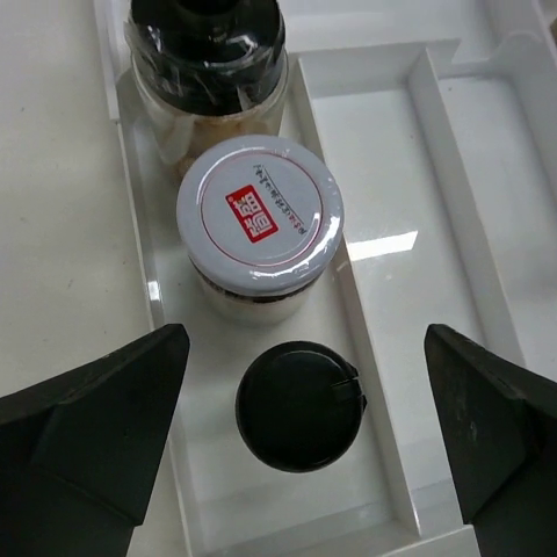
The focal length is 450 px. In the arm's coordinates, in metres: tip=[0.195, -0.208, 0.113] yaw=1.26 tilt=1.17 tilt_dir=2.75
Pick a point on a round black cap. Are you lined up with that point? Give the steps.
Round black cap: at (299, 397)
Going straight down, the gripper lands at: (303, 335)
Gap right in the picture ≈ -0.002 m
Gap up in the picture ≈ -0.020 m
Picture right, in the arm's axes = (cos(yaw), sin(yaw)) = (cos(1.26), sin(1.26)) = (0.306, 0.952)
Picture up, in the arm's axes = (-sin(yaw), cos(yaw)) = (-0.952, 0.306)
Move = gap right × picture right + gap up × picture up = -0.002 × (0.306, 0.952) + (-0.020) × (-0.952, 0.306) = (0.018, -0.008) m
New position = tip + move = (0.195, -0.208) + (0.018, -0.008) = (0.213, -0.216) m
Length of the move = √(0.018² + (-0.008)²) = 0.01970 m
Lined up (within 0.02 m)? 0.01970 < 0.02, so yes
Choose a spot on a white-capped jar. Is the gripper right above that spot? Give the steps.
White-capped jar: at (259, 200)
Going straight down, the gripper lands at: (303, 335)
Gap right in the picture ≈ -0.016 m
Gap up in the picture ≈ 0.050 m
Picture right, in the arm's axes = (cos(yaw), sin(yaw)) = (cos(1.26), sin(1.26)) = (0.306, 0.952)
Picture up, in the arm's axes = (-sin(yaw), cos(yaw)) = (-0.952, 0.306)
Move = gap right × picture right + gap up × picture up = -0.016 × (0.306, 0.952) + 0.050 × (-0.952, 0.306) = (-0.052, 0.000) m
New position = tip + move = (0.195, -0.208) + (-0.052, 0.000) = (0.143, -0.208) m
Length of the move = √((-0.052)² + 0.000²) = 0.052 m
Lined up (within 0.02 m)? 0.052 ≥ 0.02, so no
